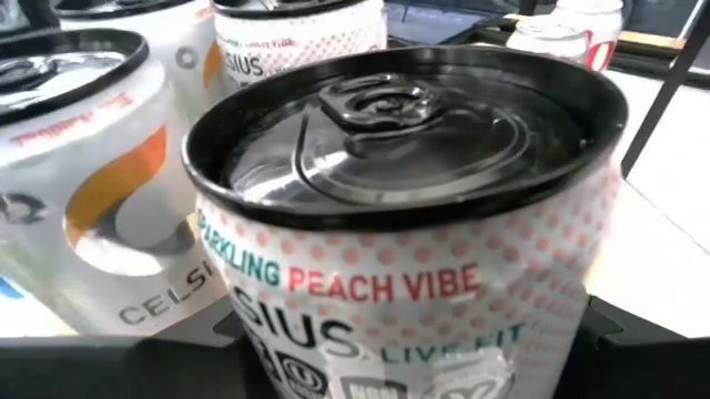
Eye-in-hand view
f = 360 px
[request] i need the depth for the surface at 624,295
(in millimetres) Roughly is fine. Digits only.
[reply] 191
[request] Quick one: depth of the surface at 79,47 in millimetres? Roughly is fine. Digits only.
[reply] 89
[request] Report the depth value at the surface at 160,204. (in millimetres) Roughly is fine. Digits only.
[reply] 84
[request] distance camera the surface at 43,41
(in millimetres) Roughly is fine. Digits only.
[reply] 91
